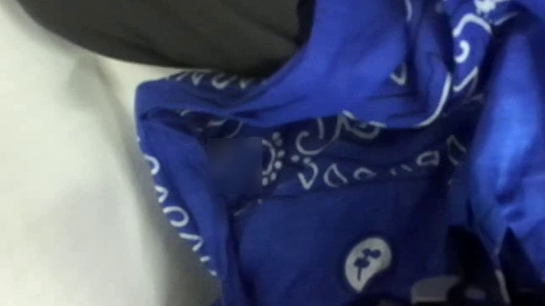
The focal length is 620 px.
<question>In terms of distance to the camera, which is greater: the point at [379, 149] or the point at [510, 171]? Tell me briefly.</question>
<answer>The point at [379, 149] is further away.</answer>
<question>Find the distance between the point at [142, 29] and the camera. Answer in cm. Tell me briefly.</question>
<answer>About 15.8 cm.</answer>
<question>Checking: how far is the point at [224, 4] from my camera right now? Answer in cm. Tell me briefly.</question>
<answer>Its depth is about 14.0 cm.</answer>
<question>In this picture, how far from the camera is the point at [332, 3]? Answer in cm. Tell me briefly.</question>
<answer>It's 14.0 cm away.</answer>
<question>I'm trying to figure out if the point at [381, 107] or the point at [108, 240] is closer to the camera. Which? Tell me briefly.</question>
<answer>Closer: the point at [381, 107]</answer>
